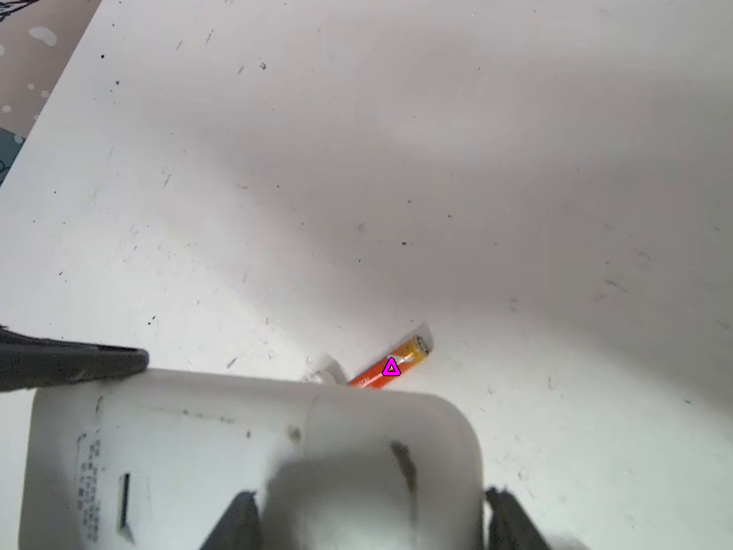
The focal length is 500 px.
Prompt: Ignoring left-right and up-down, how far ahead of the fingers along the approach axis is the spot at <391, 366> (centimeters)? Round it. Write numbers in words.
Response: Twelve centimetres.

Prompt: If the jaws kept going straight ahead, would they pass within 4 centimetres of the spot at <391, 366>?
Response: Nope.

